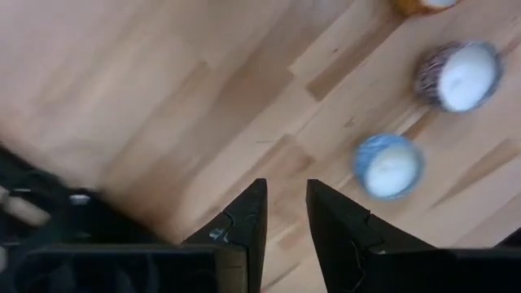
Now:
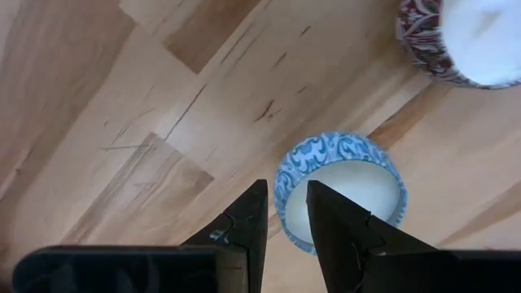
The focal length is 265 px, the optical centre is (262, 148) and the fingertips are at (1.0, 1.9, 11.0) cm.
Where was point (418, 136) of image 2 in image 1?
[424, 137]
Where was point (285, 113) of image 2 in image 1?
[359, 123]
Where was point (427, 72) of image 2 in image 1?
[427, 104]
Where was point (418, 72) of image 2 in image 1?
[423, 104]
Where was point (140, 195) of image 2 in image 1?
[270, 171]
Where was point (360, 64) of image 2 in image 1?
[397, 99]
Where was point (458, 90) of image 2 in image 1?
[442, 113]
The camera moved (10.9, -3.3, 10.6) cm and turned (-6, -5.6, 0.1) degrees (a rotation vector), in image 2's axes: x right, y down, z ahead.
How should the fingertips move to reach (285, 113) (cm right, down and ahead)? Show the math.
In image 1: (359, 123)
Lens distortion: small
Without the rotation = (359, 123) rotated by (6, 5.6, -0.1) degrees = (391, 93)
Shift in x = 391 - 285 = 106 px
Pixels from centre = 391 - 262 = 129 px
Depth = (focal length * move right - pixels from centre * move ahead) / shift = (265 * 10.9 - 129 * 10.6) / 106 = (2888.5 - 1367.4) / 106 = 1521.1 / 106 = 14.3 cm
Right of the camera = (x - centre x) * depth / focal length = (285 - 262) * 14.3 / 265 = 1.2 cm
Down from the camera = (y - centre y) * depth / focal length = (113 - 148) * 14.3 / 265 = -1.9 cm
From the fingertips = (right, down, depth) - fingertips = (1.2, -1.9, 14.3) - (1.0, 1.9, 11.0) = (0.2, -3.8, 3.3) cm
Between the fingers? no
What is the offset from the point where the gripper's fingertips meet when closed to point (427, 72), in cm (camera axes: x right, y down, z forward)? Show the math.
In image 1: (427, 104)
Lens distortion: too large to triangulate
Depth by eye: about 11.1 cm
Right of the camera = (x - centre x) * depth / focal length = (427 - 262) * 11.1 / 265 = 6.9 cm
Down from the camera = (y - centre y) * depth / focal length = (72 - 148) * 11.1 / 265 = -3.2 cm
From the fingertips = (right, down, depth) - fingertips = (6.9, -3.2, 11.1) - (1.0, 1.9, 11.0) = (5.9, -5.1, 0.1) cm
Between the fingers? no
